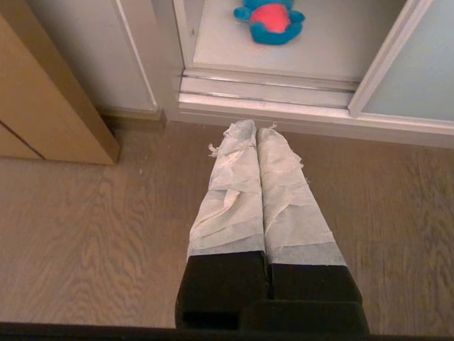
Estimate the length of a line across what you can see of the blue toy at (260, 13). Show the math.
True size ≈ 12.4 cm
Edges: (237, 19), (292, 6)
Apparent size = √((292 − 237)² + (19 − 6)²) = 57 px
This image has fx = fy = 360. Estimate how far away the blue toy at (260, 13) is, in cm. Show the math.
Depth = focal length × true size / apparent size = 360 × 12.4 / 57 = 78.3 cm
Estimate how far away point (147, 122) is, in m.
0.804
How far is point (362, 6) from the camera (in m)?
0.836
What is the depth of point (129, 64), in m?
0.644
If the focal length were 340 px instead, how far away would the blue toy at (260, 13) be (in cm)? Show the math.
Depth = focal length × true size / apparent size = 340 × 12.4 / 57 = 74.0 cm
